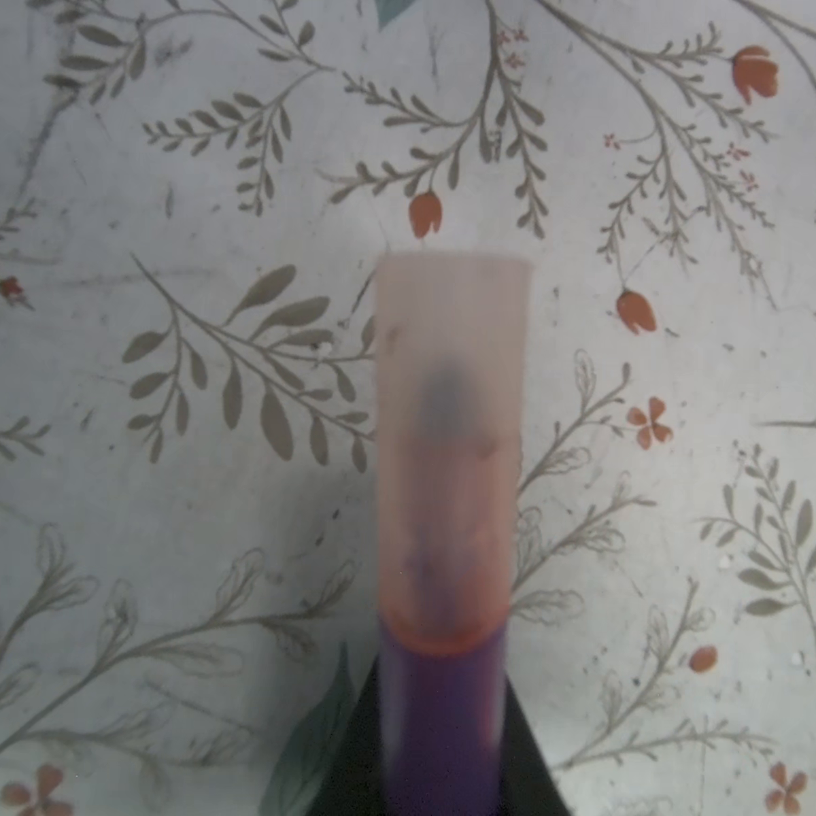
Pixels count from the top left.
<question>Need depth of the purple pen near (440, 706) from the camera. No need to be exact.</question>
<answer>Around 75mm.</answer>
